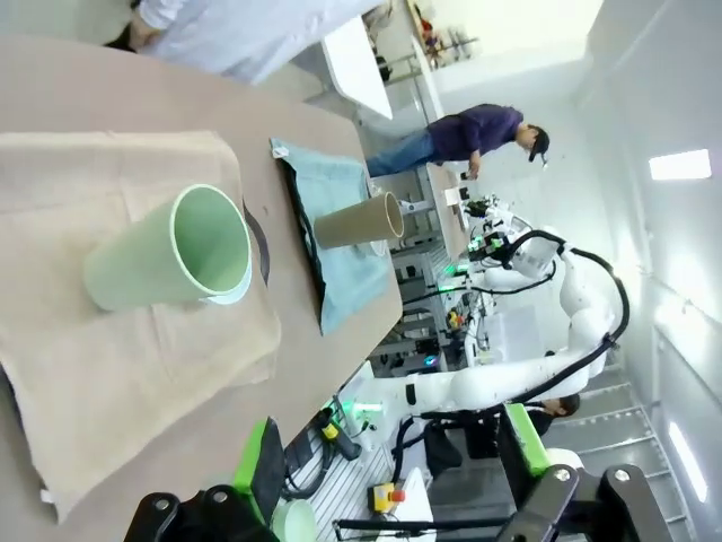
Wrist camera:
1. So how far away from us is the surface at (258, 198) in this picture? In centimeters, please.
64.4 centimeters
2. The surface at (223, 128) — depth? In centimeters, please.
58.3 centimeters
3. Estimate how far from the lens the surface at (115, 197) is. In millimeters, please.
381 millimeters
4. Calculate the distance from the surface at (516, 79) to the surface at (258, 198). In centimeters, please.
470.6 centimeters
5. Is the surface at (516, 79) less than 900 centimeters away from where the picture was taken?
yes
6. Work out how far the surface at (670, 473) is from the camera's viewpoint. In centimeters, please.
284.2 centimeters
